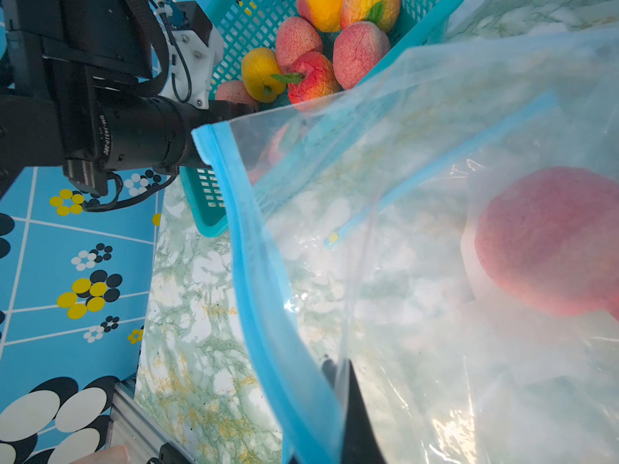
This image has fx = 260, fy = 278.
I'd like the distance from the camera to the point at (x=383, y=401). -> about 279 mm
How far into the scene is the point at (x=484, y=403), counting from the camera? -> about 230 mm
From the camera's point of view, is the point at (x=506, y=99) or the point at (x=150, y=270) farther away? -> the point at (x=150, y=270)
